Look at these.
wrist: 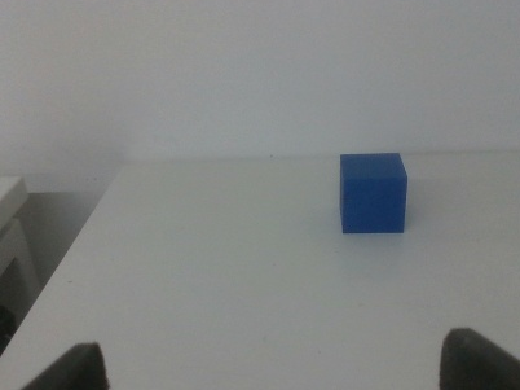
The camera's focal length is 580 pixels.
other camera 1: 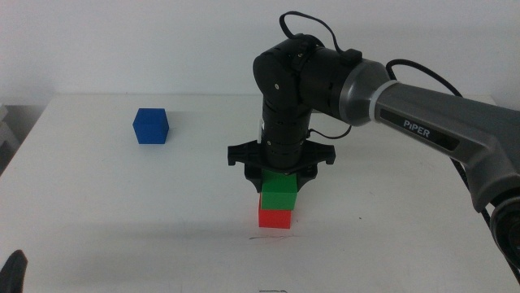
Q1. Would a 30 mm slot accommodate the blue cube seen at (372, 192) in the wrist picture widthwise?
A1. No.

